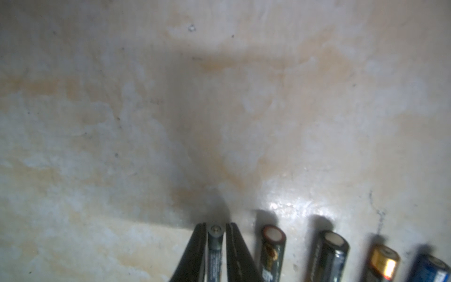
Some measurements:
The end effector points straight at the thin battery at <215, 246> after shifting 0.3 cm to the left and 0.5 cm down.
